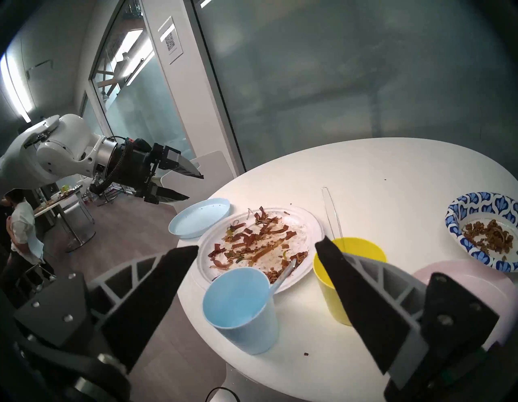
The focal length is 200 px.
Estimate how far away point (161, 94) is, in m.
1.78
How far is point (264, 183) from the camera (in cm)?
67.3
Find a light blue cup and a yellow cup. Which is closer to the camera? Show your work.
Light blue cup: at (236, 310), depth: about 24.3 cm
Yellow cup: at (360, 247), depth: about 21.7 cm
Depths: 21.7 < 24.3
Answer: yellow cup
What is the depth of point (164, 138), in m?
2.17
